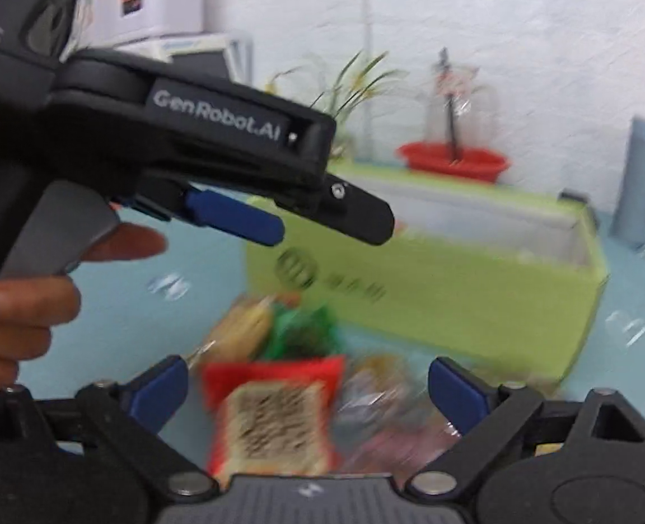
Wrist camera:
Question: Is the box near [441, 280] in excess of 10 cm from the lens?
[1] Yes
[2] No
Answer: 1

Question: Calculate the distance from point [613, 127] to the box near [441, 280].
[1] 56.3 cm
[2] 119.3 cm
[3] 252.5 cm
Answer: 1

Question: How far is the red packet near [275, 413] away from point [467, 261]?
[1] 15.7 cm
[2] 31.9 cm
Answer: 1

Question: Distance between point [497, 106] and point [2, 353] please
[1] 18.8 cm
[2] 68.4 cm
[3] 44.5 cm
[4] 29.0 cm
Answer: 2

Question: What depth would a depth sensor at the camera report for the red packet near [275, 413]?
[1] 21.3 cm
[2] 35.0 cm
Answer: 1

